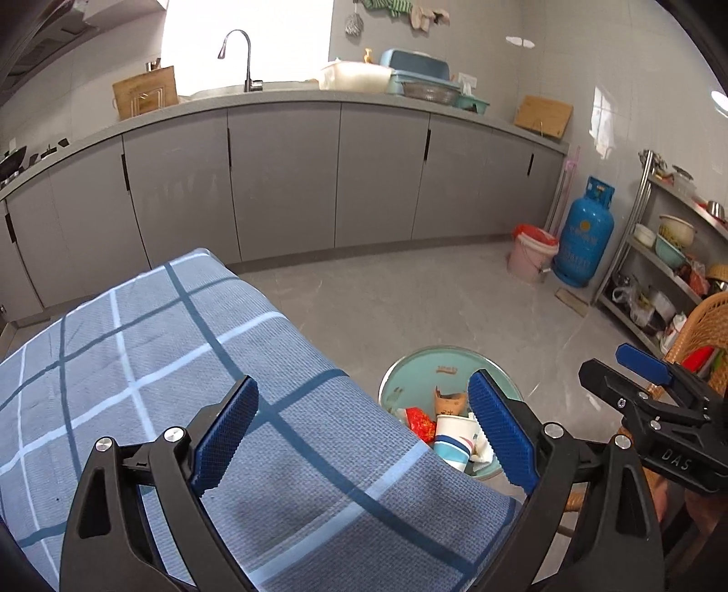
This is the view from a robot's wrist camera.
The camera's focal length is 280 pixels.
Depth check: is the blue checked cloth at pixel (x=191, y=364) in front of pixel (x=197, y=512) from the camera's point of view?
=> no
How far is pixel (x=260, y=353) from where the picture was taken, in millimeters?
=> Looks like 261 millimeters.
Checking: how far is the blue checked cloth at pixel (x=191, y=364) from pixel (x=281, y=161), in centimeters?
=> Looks like 92.2 centimeters.
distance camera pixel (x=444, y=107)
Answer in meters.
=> I'd say 0.985 meters.
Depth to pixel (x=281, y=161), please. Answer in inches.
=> Around 37.0 inches.
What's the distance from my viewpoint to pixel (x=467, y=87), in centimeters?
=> 111.0 centimeters or so.
